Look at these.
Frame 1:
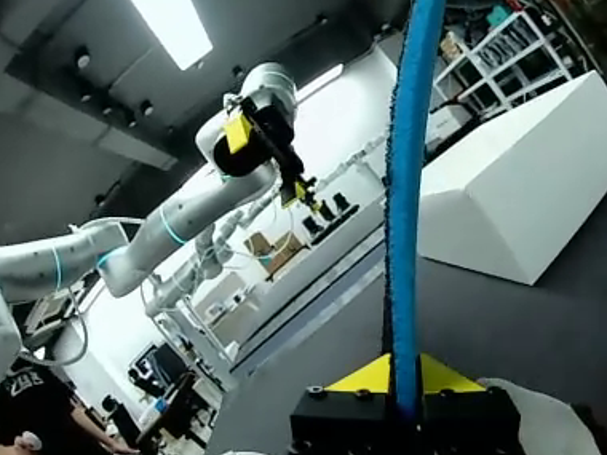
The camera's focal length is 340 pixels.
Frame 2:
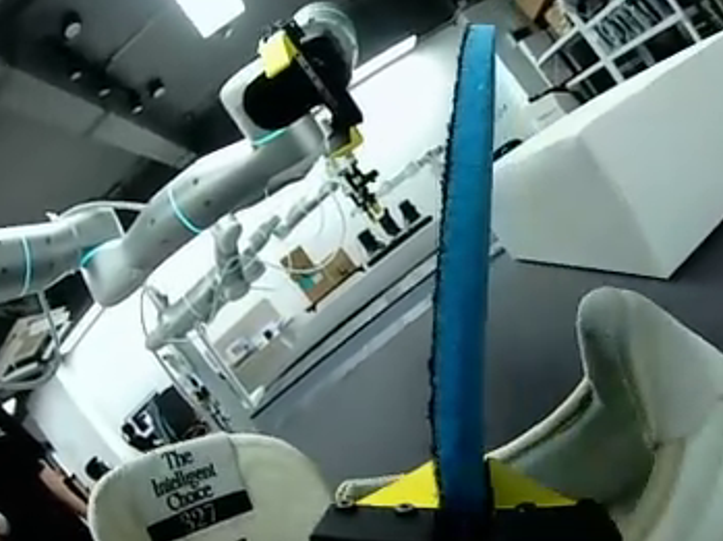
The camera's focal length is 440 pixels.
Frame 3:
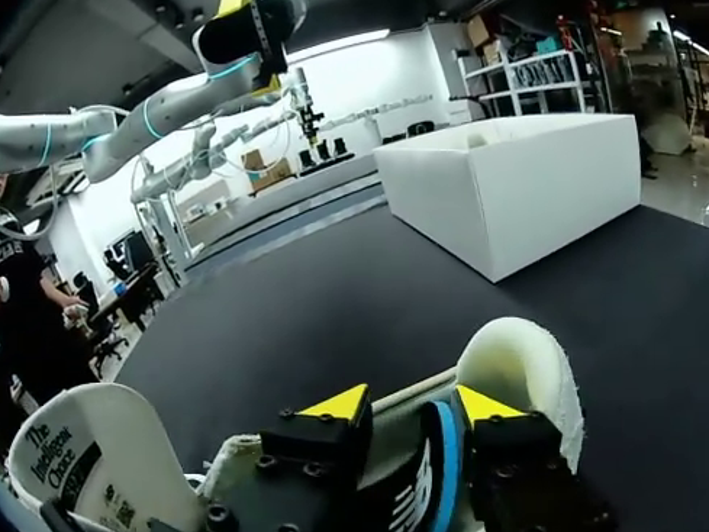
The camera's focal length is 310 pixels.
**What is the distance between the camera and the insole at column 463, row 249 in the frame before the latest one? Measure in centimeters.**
8.2cm

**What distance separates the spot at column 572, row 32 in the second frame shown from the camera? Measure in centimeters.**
336.3cm

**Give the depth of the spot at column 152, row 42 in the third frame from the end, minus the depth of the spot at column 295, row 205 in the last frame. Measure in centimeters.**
153.6cm

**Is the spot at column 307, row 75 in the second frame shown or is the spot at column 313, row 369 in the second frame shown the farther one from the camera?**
the spot at column 313, row 369 in the second frame shown

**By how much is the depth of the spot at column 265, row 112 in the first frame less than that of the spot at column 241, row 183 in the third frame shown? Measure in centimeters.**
360.5cm

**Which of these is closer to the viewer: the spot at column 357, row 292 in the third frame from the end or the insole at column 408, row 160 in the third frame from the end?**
the insole at column 408, row 160 in the third frame from the end

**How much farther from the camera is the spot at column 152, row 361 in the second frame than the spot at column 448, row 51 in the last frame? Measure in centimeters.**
112.1cm

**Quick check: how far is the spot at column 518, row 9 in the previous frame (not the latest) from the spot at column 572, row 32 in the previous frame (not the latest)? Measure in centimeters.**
131.5cm

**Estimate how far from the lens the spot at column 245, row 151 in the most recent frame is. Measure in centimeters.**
377.2cm

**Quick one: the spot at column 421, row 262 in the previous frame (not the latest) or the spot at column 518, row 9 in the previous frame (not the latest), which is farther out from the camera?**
the spot at column 518, row 9 in the previous frame (not the latest)

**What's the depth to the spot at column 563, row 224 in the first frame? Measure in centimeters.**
30.0cm

